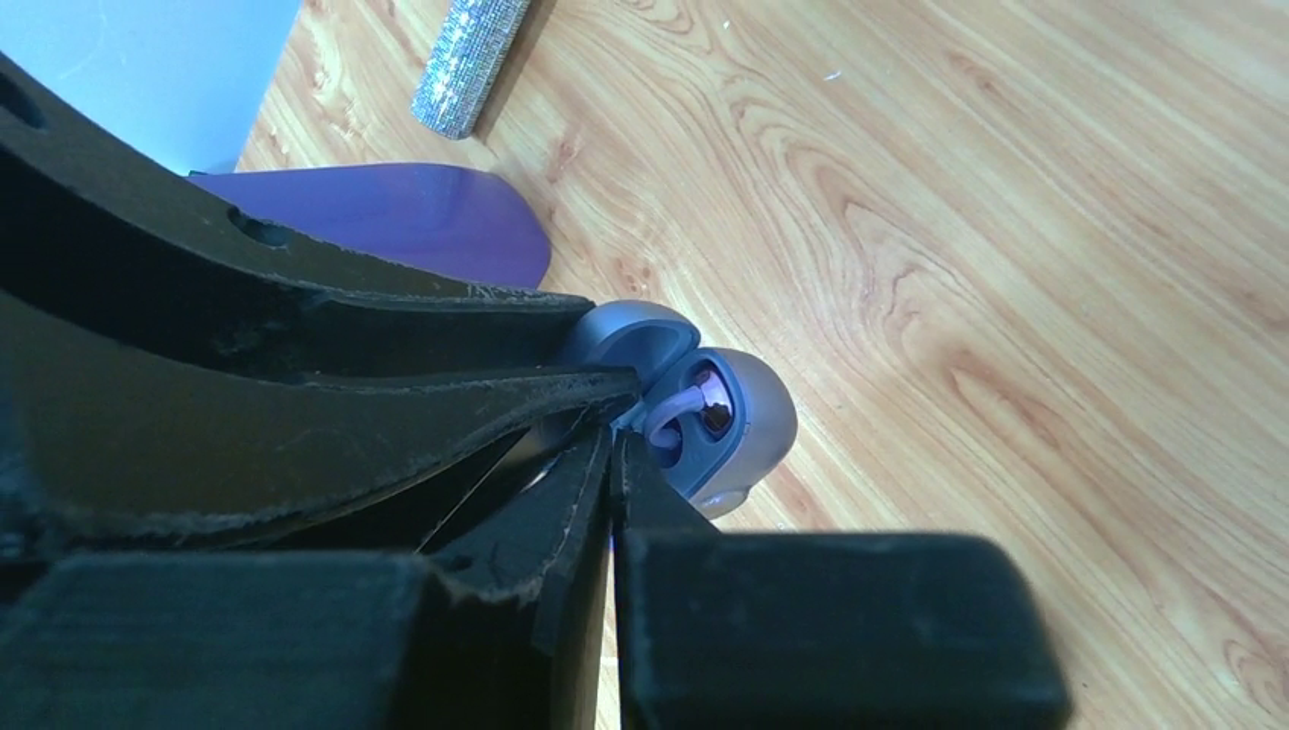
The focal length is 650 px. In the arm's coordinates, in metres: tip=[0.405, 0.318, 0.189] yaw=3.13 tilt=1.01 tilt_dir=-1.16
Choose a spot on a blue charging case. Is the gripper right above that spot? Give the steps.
Blue charging case: pixel (633, 333)
Going straight down, the gripper lands at: (611, 440)
Error right in the picture ≈ 0.011 m
Error up in the picture ≈ 0.023 m
Picture right, in the arm's axes = (cos(yaw), sin(yaw)) = (cos(3.13), sin(3.13)) = (-1.000, 0.012)
Picture up, in the arm's axes = (-sin(yaw), cos(yaw)) = (-0.012, -1.000)
Move = error right × picture right + error up × picture up = 0.011 × (-1.000, 0.012) + 0.023 × (-0.012, -1.000) = (-0.011, -0.023) m
New position = tip + move = (0.405, 0.318) + (-0.011, -0.023) = (0.394, 0.295) m
Length of the move = √((-0.011)² + (-0.023)²) = 0.025 m
Lined up (within 0.02 m)? 0.025 ≥ 0.02, so no
